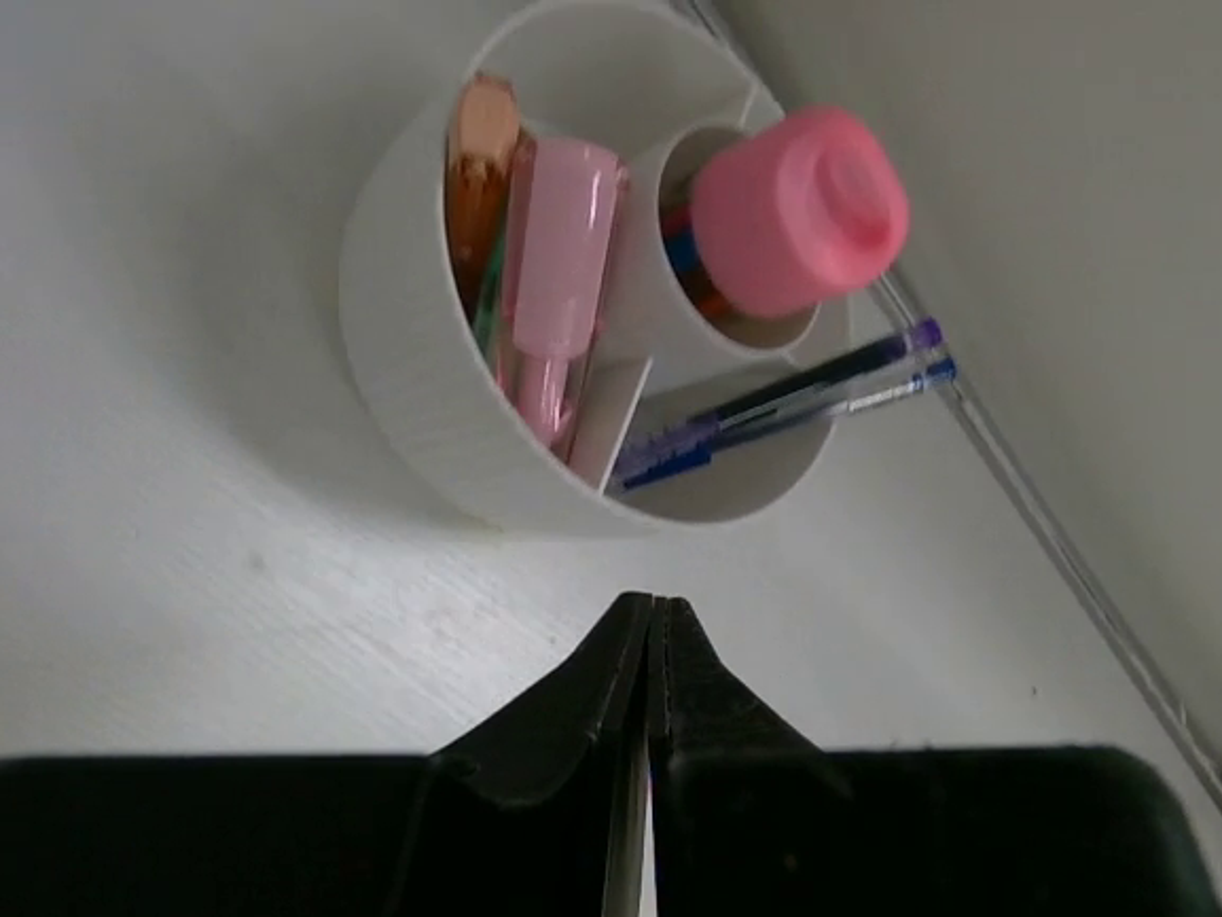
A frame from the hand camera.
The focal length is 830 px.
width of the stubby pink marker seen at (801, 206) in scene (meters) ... 0.048
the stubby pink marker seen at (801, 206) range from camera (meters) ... 0.182
